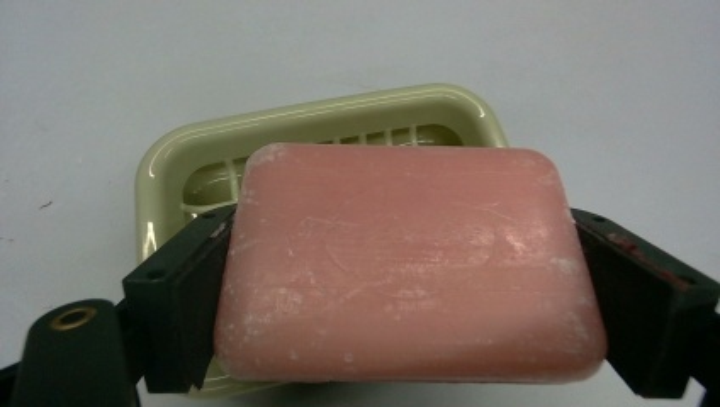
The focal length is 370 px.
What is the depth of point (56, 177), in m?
0.146
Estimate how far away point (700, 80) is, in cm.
18.4
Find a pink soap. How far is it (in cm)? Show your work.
Position in the image: (408, 277)
Opposite edges: (228, 262), (583, 262)
Size in pixels = 583 - 228 = 355 px
Physical size ≈ 7.0 cm
Depth = focal length * physical size / size in pixels = 370 * 7.0 / 355 = 7.3 cm
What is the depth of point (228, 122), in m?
0.122
